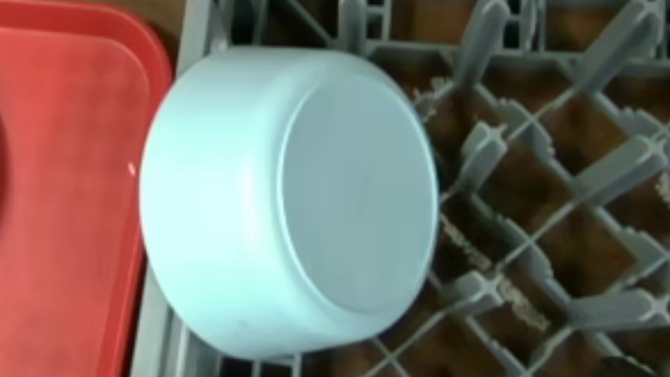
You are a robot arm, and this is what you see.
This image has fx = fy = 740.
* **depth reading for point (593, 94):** 13.8 in
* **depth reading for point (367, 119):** 10.1 in
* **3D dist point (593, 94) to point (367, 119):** 5.6 in
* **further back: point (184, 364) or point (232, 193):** point (184, 364)
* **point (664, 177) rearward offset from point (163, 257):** 4.3 in
